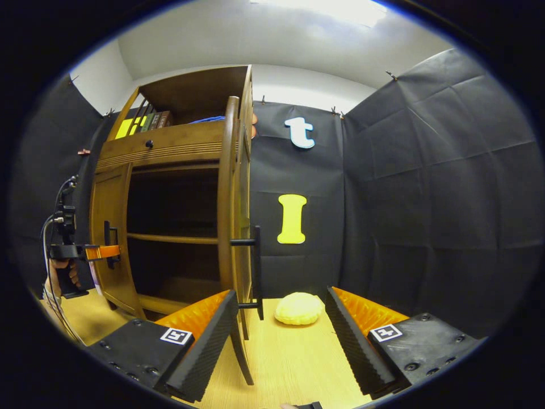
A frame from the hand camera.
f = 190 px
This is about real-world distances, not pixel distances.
Operator: Calculate the distance from the point at (309, 194) to the point at (244, 124). Round it. Reply in plain English.
Robot: Roughly 0.67 meters.
Operator: depth of the pale yellow round cushion
Round it. Reply in plain English. (Use "null" if it's out of view.)
Robot: Looks like 0.52 meters.
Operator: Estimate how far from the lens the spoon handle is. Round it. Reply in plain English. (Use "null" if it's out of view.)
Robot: null
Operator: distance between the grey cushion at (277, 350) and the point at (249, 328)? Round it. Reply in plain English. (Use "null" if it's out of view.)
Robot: null
Operator: distance from camera to the point at (381, 154)? Round it. Reply in plain English.
Robot: It's roughly 0.78 meters from the lens.
